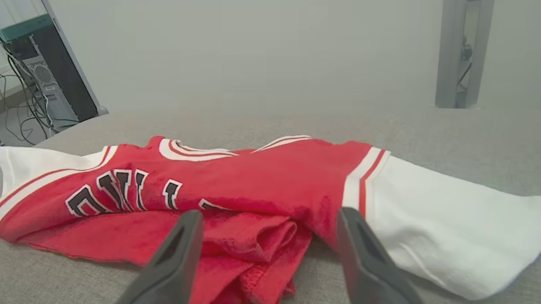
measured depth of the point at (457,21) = 55.3 centimeters
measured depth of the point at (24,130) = 189.5 centimeters
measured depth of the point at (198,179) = 20.2 centimeters
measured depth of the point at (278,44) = 70.1 centimeters
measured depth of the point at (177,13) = 76.6 centimeters
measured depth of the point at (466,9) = 54.2 centimeters
